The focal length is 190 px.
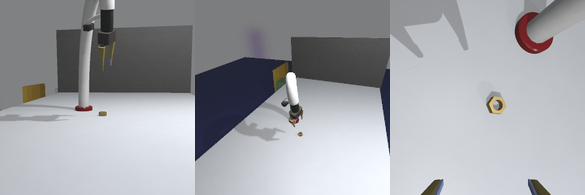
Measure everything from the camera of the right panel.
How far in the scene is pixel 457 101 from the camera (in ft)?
1.193

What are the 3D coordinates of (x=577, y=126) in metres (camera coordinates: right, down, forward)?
(0.214, 0.068, 0.457)

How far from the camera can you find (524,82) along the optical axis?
41.8 centimetres

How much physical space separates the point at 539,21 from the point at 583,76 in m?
0.203

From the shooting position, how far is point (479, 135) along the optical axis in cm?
37.2

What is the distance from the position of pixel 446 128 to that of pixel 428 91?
0.076 metres

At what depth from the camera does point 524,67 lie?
423 millimetres

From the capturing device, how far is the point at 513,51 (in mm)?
416

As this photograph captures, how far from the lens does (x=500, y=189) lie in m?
0.377

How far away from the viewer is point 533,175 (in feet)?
1.327

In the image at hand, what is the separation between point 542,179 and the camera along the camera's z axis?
0.410 meters

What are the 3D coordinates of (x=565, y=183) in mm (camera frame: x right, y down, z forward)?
(173, 192, 429)

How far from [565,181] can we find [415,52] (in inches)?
16.30

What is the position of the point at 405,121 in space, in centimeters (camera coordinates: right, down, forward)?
(-14.1, 4.1, 32.9)

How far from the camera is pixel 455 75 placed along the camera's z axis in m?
0.367
